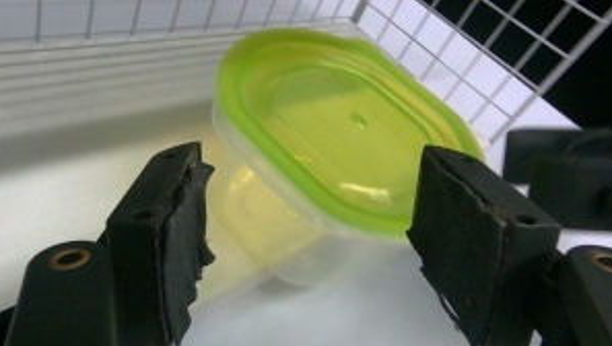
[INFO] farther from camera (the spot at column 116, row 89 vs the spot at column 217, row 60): the spot at column 217, row 60
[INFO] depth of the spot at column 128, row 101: 20.8 centimetres
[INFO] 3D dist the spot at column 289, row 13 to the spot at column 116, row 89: 18.7 centimetres
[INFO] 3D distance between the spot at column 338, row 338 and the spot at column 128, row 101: 14.4 centimetres
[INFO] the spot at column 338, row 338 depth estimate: 18.9 centimetres
